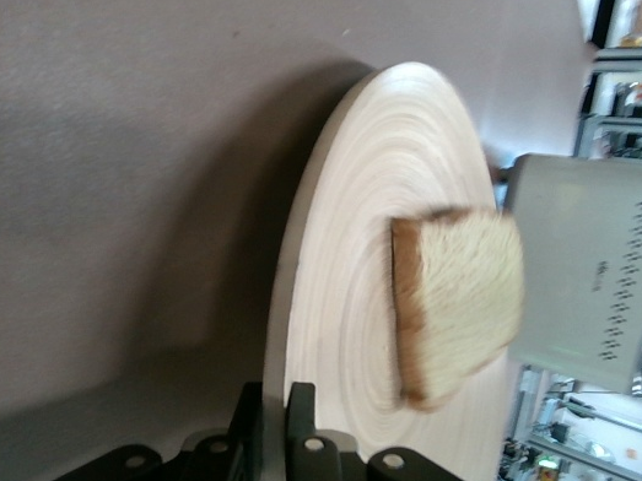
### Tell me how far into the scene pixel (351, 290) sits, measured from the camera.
Pixel (351, 290) sits 0.240 m from the camera.

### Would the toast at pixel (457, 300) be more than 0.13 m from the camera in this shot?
yes

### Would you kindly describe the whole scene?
A slice of bread rests on a round, pale wooden plate, which a black gripper is holding at its rim. A greyish surface with a dark shadow fills the left side. On the right there is a pale grey object with dark markings, in front of a blurry, cluttered background.

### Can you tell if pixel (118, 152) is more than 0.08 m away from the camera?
yes

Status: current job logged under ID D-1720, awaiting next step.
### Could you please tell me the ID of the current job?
D-1720

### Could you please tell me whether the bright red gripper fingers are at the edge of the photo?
They are, but they're black.

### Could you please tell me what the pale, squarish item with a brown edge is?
It is a slice of bread.

